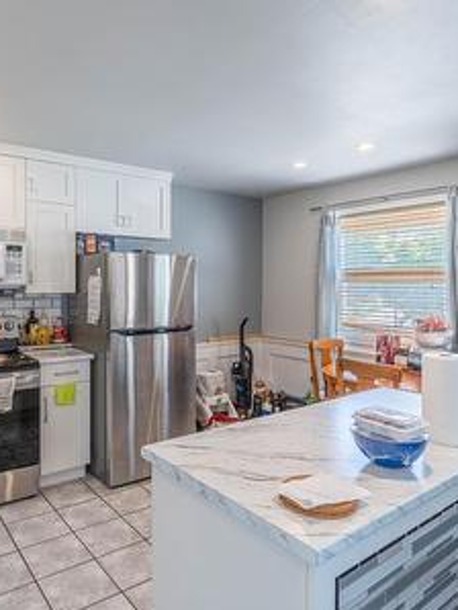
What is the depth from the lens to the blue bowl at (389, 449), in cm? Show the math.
Edge pixels: (353, 439), (426, 446)
True size parallel to the image plane ≈ 21.9 cm
Size in the image = √((426 - 353)² + (446 - 439)²) = 73 px
Focal length ≈ 430 px
Distance from the camera = focal length · true size / size in the image = 430 · 21.9 / 73 = 129.0 cm
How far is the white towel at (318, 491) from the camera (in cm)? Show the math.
Edge pixels: (277, 494), (358, 483)
True size parallel to the image plane ≈ 20.7 cm
Size in the image = √((358 - 277)² + (494 - 483)²) = 82 px
Distance from the camera = focal length · true size / size in the image = 430 · 20.7 / 82 = 108.5 cm
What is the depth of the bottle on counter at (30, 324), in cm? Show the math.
Edge pixels: (34, 309), (26, 344)
True size parallel to the image plane ≈ 28.9 cm
Size in the image = √((34 - 26)² + (344 - 309)²) = 36 px
Distance from the camera = focal length · true size / size in the image = 430 · 28.9 / 36 = 345.2 cm
